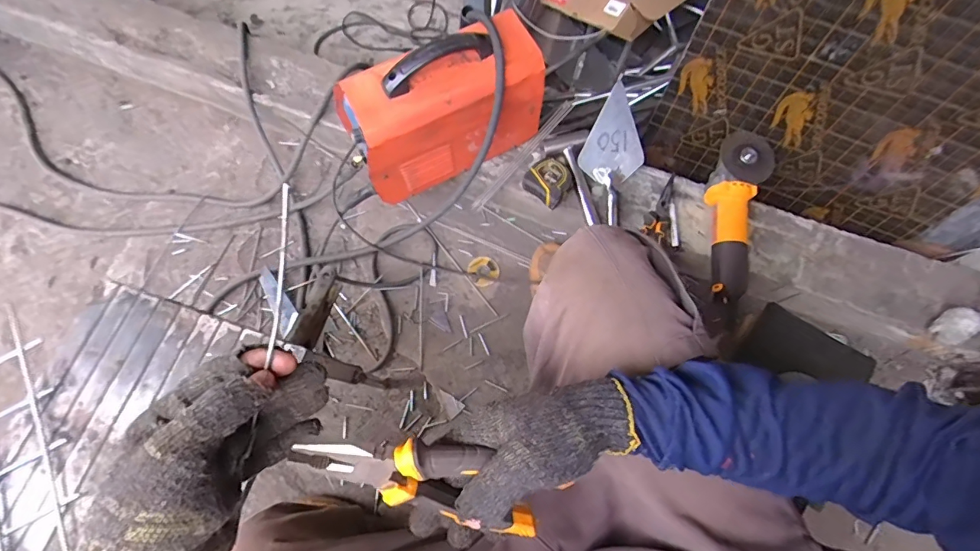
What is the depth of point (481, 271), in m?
0.921
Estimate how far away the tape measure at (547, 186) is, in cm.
84.8
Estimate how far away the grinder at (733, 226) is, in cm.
81.5
